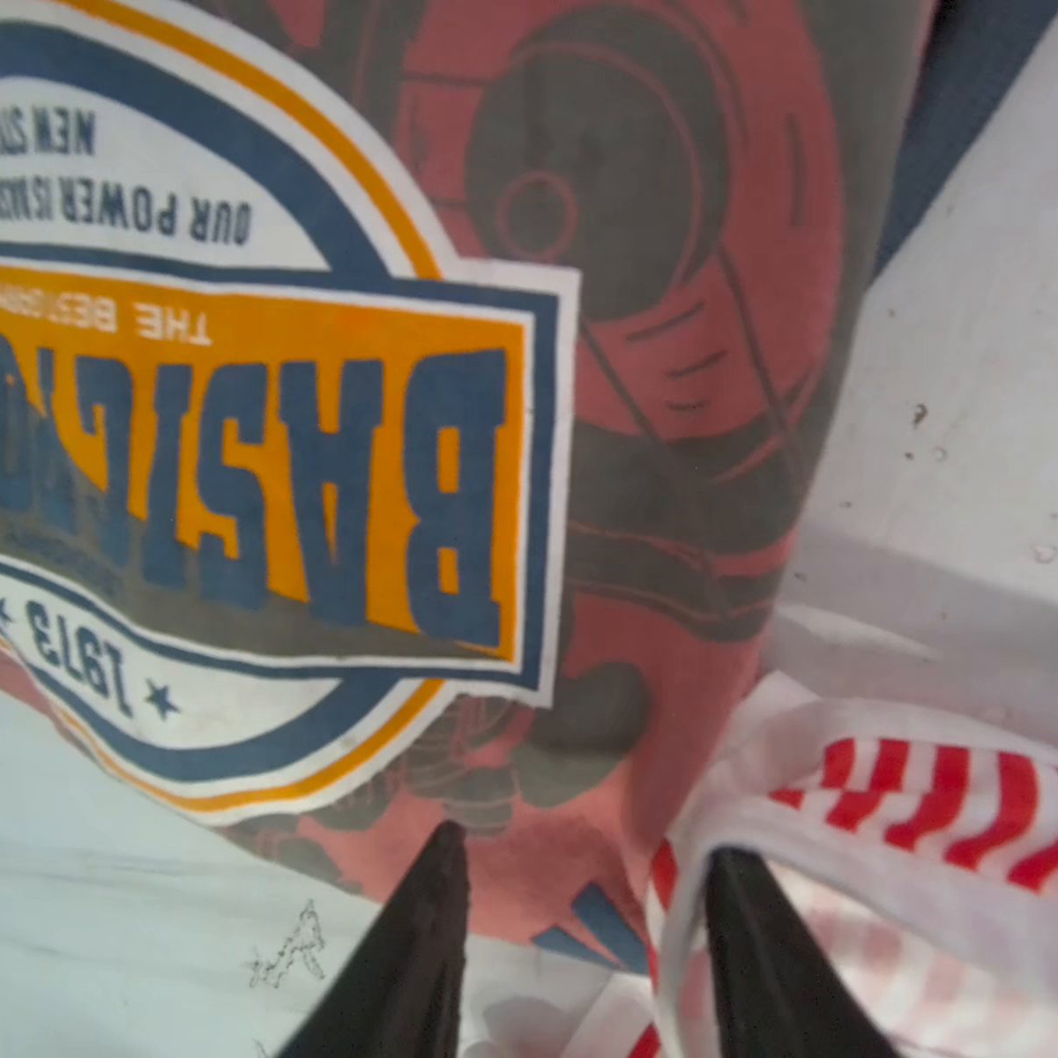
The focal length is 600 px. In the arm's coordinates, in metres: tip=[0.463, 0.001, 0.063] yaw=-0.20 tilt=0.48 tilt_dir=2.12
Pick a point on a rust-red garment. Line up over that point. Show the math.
Rust-red garment: pixel (674, 274)
Where the gripper would land: (593, 851)
Gap right in the picture: about 0.015 m
Gap up in the picture: about 0.081 m
Picture right, in the arm's axes = (cos(yaw), sin(yaw)) = (cos(-0.20), sin(-0.20)) = (0.980, -0.199)
Picture up, in the arm's axes = (-sin(yaw), cos(yaw)) = (0.199, 0.980)
Move = gap right * picture right + gap up * picture up = 0.015 * (0.980, -0.199) + 0.081 * (0.199, 0.980) = (0.031, 0.076) m
New position = tip + move = (0.463, 0.001) + (0.031, 0.076) = (0.494, 0.077) m
Distance to move = sqrt(0.031^2 + 0.076^2) = 0.082 m
Already lined up (within 0.02 m)? 0.082 >= 0.02, so no
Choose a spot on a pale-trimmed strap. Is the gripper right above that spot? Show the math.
Pale-trimmed strap: pixel (1042, 825)
Where the gripper would land: (593, 851)
Gap right in the picture: about 0.069 m
Gap up in the picture: about 0.005 m
Picture right, in the arm's axes = (cos(yaw), sin(yaw)) = (cos(-0.20), sin(-0.20)) = (0.980, -0.199)
Picture up, in the arm's axes = (-sin(yaw), cos(yaw)) = (0.199, 0.980)
Move = gap right * picture right + gap up * picture up = 0.069 * (0.980, -0.199) + 0.005 * (0.199, 0.980) = (0.069, -0.009) m
New position = tip + move = (0.463, 0.001) + (0.069, -0.009) = (0.532, -0.008) m
Distance to move = sqrt(0.069^2 + (-0.009)^2) = 0.070 m
Lined up (within 0.02 m)? 0.070 >= 0.02, so no
